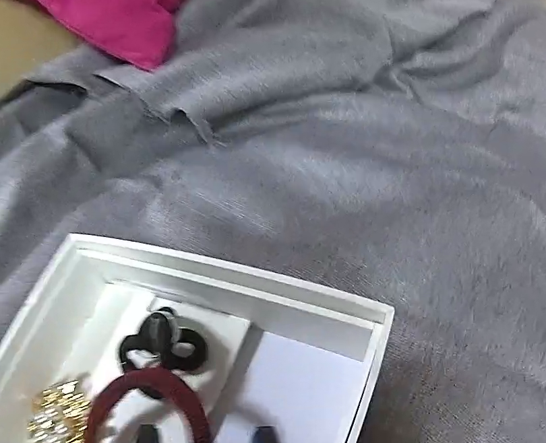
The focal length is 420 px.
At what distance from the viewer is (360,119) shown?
287 millimetres

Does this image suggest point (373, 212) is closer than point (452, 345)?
No

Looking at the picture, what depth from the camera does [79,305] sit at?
16.0 centimetres

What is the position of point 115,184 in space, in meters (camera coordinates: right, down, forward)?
(-0.103, -0.028, 0.264)

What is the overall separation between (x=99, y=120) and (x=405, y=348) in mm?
234

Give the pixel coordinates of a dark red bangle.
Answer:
[200, 437]

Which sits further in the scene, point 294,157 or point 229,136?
point 229,136

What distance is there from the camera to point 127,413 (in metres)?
0.14

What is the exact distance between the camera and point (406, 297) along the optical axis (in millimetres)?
181

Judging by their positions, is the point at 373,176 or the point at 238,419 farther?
the point at 373,176

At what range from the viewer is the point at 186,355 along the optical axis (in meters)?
0.14

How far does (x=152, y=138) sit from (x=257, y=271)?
0.593ft

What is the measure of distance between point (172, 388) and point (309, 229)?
113 millimetres

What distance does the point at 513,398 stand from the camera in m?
0.15

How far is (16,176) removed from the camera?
0.765ft

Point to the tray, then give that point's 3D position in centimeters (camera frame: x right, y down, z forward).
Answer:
(234, 271), at (-1.3, 1.7, 13.6)

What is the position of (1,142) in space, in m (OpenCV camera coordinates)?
(-0.197, -0.072, 0.263)

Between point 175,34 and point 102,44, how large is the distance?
0.06 metres

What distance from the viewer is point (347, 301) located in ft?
0.40
